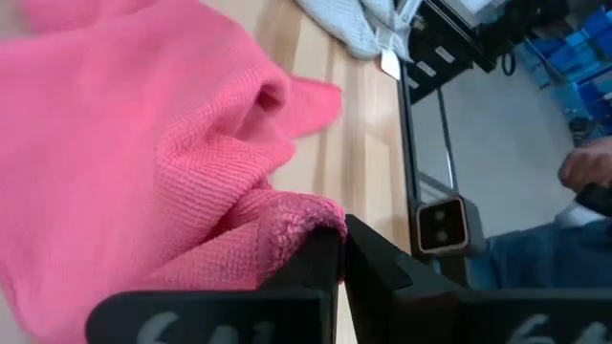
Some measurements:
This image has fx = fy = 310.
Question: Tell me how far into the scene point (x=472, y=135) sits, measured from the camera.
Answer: around 100.2 in

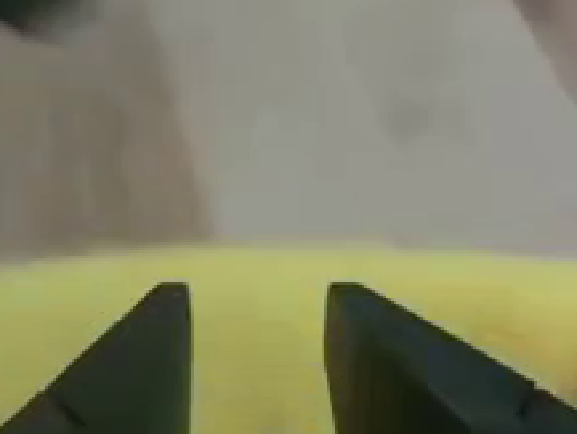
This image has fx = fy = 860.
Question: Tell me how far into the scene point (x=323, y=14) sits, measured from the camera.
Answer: around 8.1 in

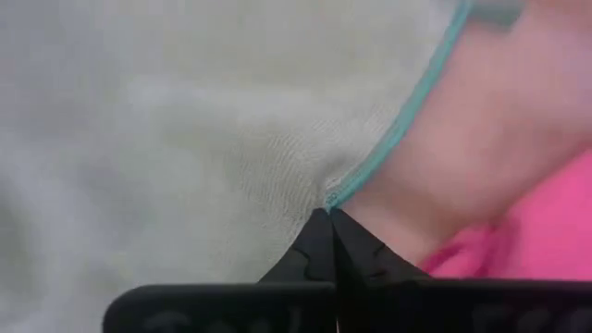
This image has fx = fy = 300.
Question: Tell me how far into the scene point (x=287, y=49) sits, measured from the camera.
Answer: around 5.9 in

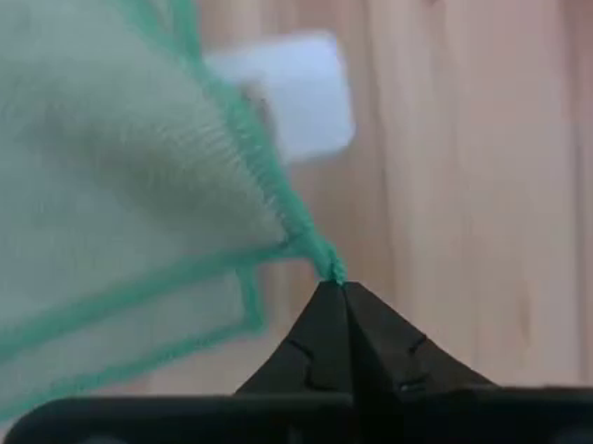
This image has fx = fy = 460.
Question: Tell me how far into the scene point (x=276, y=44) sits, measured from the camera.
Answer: around 5.2 in

